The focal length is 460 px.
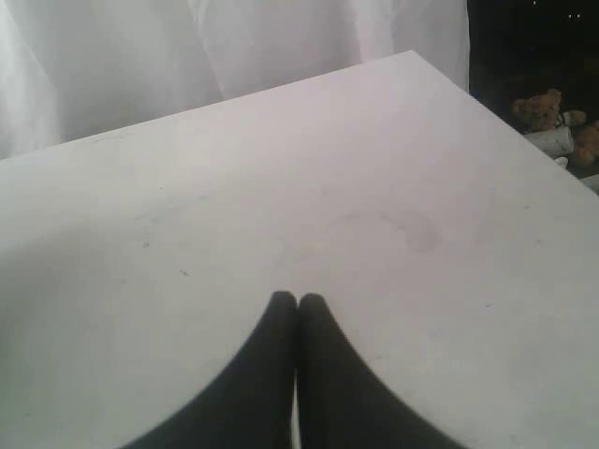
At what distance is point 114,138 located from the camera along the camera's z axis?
26.07 inches

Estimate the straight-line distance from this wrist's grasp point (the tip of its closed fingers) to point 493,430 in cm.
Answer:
18.5

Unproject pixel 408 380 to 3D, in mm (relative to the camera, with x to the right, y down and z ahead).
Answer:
(66, 105, 279)

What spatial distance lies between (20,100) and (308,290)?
24.15 inches

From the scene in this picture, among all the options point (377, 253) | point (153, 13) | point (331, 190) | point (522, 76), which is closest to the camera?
point (377, 253)

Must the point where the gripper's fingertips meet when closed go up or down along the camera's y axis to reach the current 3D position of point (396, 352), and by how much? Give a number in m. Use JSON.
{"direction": "down", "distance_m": 0.062}

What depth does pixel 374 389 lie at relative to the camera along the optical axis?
7.6cm

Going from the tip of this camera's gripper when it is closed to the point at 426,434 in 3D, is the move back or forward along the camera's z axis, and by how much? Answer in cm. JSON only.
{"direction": "back", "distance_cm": 5.6}

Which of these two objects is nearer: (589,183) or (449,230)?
(449,230)

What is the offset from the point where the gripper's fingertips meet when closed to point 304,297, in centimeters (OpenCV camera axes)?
(0.5, 3.7, 22.1)

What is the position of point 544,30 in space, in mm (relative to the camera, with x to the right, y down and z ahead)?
(979, -695, 1855)

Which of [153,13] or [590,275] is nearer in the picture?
[590,275]

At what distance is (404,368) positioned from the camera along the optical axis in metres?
0.285

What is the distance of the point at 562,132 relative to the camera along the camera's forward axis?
139.7 cm

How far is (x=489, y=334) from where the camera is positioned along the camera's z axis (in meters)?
0.291

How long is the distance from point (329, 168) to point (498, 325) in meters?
0.238

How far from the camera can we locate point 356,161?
482 millimetres

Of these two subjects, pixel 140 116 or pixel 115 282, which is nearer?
pixel 115 282

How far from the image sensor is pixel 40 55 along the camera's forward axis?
0.685m

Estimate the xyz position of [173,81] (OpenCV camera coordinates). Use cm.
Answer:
(-19.9, -19.6, 73.8)

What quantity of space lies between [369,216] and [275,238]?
3.35 inches

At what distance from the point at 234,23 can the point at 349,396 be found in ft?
2.346

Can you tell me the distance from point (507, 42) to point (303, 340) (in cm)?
207.5

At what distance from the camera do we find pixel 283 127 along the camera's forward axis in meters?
0.580

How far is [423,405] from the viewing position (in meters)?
0.265

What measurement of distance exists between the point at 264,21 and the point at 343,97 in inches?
8.13

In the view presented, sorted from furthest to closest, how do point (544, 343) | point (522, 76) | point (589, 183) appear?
point (522, 76) > point (589, 183) > point (544, 343)
